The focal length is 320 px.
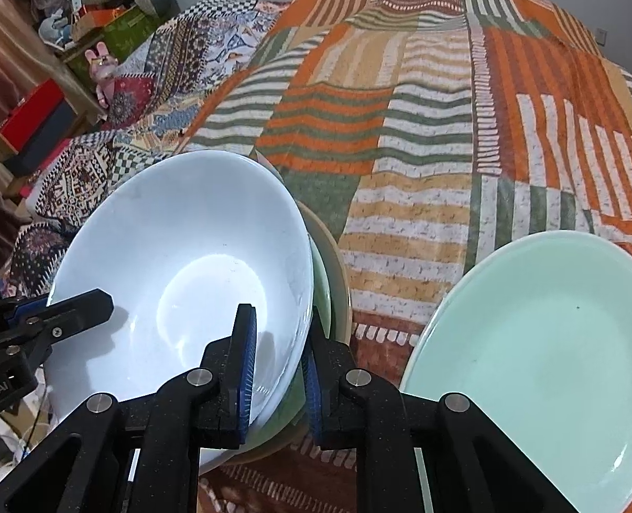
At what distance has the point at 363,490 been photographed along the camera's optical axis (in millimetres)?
49

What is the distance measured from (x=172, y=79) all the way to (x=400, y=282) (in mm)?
822

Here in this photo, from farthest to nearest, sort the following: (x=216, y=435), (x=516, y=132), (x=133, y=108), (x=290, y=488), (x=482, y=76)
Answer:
(x=133, y=108)
(x=482, y=76)
(x=516, y=132)
(x=290, y=488)
(x=216, y=435)

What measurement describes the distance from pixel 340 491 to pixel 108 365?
13.7 centimetres

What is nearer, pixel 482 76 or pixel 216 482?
pixel 216 482

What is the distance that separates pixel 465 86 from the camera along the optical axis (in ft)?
0.790

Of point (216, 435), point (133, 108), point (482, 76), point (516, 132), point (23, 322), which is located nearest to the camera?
point (216, 435)

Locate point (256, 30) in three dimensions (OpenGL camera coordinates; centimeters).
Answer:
(-12.3, 53.0, -61.7)

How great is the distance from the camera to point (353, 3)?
0.497 meters

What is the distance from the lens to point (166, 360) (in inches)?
5.68

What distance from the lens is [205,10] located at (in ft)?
2.192

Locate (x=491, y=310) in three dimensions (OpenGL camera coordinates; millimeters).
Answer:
(90, -28, -147)

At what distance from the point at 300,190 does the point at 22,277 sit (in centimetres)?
58.1

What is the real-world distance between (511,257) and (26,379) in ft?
0.729

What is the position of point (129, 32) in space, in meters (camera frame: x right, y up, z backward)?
(-0.796, 1.003, -1.004)

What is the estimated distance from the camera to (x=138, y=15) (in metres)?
1.014

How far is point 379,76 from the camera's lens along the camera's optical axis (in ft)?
0.933

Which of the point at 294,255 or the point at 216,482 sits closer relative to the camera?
the point at 294,255

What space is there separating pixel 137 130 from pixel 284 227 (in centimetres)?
61.1

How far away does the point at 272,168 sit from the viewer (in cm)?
25.5

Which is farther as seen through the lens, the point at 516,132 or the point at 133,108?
the point at 133,108

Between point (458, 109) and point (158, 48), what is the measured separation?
835mm

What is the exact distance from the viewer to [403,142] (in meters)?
0.231
